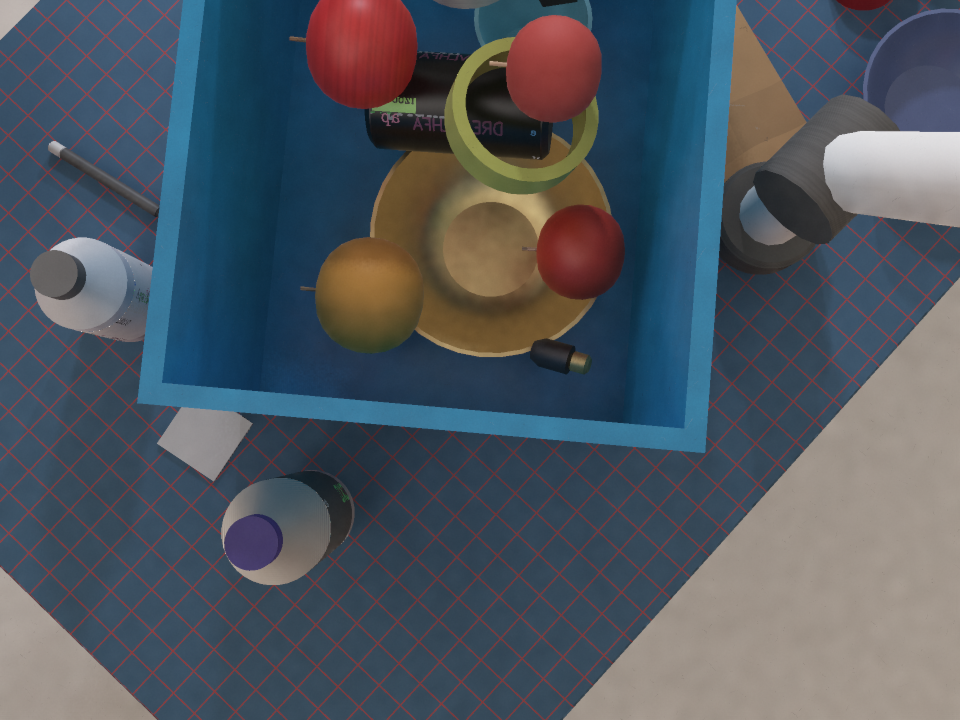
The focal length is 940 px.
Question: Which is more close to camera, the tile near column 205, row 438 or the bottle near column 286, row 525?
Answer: The bottle.

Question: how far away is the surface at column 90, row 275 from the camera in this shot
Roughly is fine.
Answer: 61 cm.

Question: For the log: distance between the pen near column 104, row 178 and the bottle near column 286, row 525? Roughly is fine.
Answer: 34 cm.

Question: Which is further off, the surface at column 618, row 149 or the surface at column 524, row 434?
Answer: The surface at column 618, row 149.

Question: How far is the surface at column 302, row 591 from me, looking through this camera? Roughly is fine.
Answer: 70 cm.

